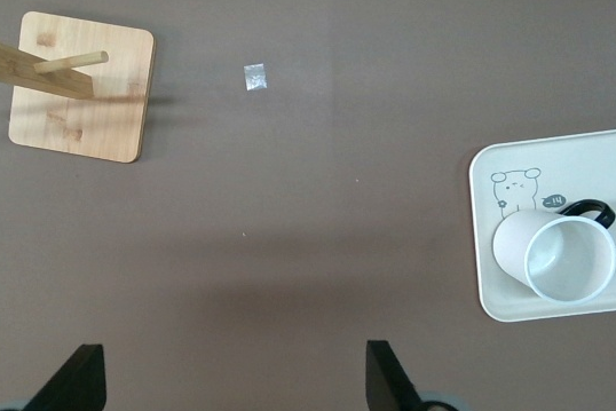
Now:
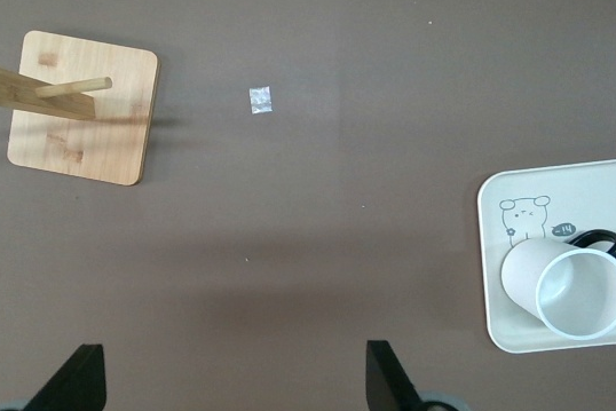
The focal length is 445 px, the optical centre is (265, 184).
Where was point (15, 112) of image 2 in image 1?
[15, 90]
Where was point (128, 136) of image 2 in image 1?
[126, 114]
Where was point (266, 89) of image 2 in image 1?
[260, 67]
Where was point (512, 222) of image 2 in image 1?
[503, 194]
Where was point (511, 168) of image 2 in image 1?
[501, 141]
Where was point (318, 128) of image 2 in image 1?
[312, 104]
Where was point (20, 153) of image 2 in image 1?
[20, 133]
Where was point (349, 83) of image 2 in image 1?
[342, 59]
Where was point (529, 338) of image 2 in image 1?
[521, 307]
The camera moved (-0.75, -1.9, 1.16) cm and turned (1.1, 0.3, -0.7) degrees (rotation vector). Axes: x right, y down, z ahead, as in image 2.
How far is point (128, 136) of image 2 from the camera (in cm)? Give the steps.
Match in image 1: (126, 114)
Lens distortion: small
Without the rotation = (126, 114) rotated by (-1.1, -0.3, 0.7) degrees = (125, 121)
Parallax in y = 121 - 136 = -15 px
Pixels from centre = 121 - 184 = -63 px
Depth = (focal length * move down - pixels from centre * move ahead) / parallax = (445 * (-1.9) - (-63) * 1.16) / (-15) = (-845.5 - (-73.08)) / (-15) = -772.42 / (-15) = 51.5 cm
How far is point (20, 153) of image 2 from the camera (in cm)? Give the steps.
Match in image 1: (20, 133)
Lens distortion: small
Without the rotation = (20, 133) rotated by (-1.1, -0.3, 0.7) degrees = (18, 138)
Parallax in y = 138 - 153 = -15 px
Pixels from centre = 138 - 184 = -46 px
Depth = (focal length * move down - pixels from centre * move ahead) / parallax = (445 * (-1.9) - (-46) * 1.16) / (-15) = (-845.5 - (-53.36)) / (-15) = -792.14 / (-15) = 52.8 cm
